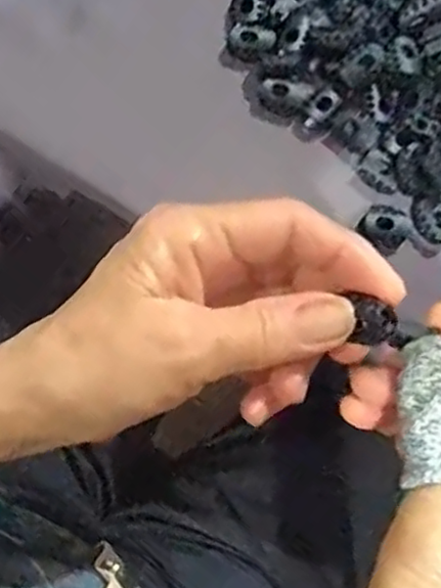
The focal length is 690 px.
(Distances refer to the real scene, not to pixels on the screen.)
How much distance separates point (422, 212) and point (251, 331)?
0.161 meters

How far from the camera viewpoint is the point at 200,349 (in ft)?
0.657

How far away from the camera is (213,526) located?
422 mm

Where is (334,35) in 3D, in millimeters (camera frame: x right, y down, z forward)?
(50, -121, 352)

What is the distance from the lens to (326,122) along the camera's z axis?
35.1cm

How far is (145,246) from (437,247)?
0.184 metres

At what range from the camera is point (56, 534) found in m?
0.327

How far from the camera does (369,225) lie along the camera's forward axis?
339 millimetres

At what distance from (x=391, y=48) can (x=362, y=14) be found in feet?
0.076

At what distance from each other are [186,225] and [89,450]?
9.79 inches

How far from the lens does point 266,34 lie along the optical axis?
35.4 centimetres

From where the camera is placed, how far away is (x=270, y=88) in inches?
13.66

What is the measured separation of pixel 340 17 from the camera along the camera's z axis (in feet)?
1.183

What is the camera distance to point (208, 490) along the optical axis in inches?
17.48

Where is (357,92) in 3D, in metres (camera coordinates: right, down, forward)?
(0.062, -0.094, 0.355)

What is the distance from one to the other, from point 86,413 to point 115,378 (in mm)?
18

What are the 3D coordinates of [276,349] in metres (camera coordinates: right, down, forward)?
(0.016, 0.018, 0.218)
